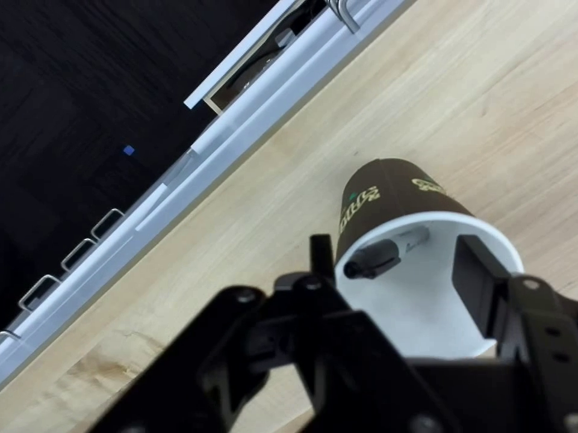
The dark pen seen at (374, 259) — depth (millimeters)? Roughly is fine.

194 mm

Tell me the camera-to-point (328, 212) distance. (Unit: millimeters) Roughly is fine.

297 mm

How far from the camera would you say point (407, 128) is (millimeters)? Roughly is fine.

268 mm

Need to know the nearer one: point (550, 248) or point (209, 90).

point (550, 248)

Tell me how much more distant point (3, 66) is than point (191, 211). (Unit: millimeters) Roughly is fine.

845 mm

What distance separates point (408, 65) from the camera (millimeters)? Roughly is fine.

252 mm

